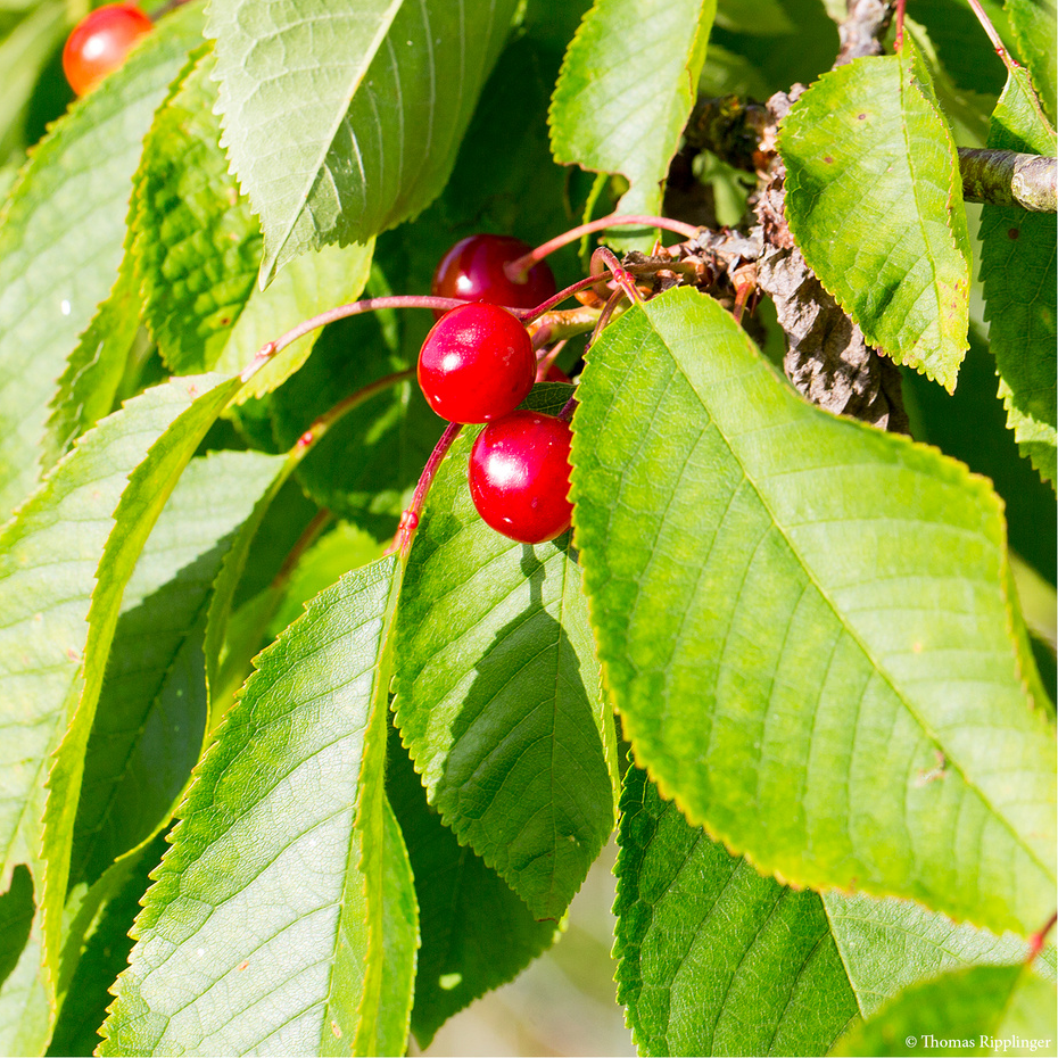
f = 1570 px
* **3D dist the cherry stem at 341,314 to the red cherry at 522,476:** 3.4 centimetres
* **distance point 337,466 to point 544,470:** 5.9 centimetres
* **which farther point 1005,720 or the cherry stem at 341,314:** the cherry stem at 341,314
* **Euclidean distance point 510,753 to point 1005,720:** 5.4 centimetres
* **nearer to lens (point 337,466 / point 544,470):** point 544,470
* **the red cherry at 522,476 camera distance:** 16.2 centimetres
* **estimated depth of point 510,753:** 17.2 centimetres
